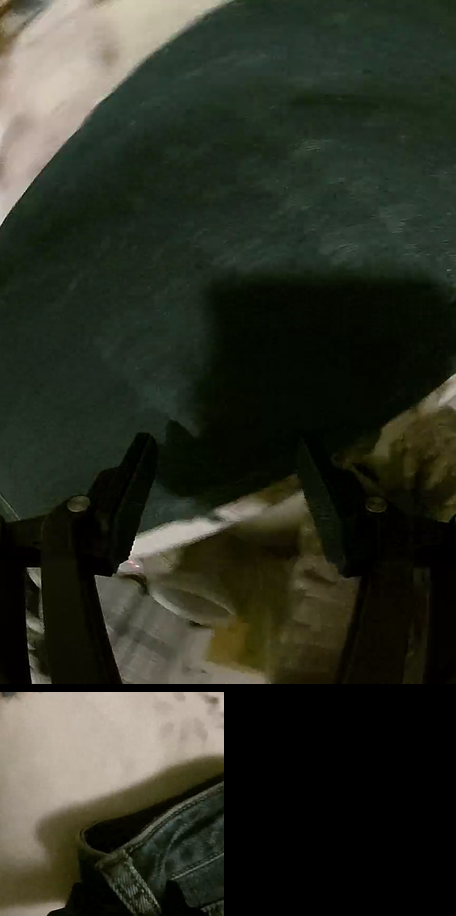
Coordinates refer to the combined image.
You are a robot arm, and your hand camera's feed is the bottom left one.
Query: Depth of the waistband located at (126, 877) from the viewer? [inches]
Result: about 4.1 in
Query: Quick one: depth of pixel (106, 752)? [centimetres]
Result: about 13.3 cm
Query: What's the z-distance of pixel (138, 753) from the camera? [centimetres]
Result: about 13.7 cm
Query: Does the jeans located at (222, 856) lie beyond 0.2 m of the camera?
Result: nope
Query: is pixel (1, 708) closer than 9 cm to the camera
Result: nope
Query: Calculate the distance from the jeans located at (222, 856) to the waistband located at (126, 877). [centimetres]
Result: about 5.5 cm
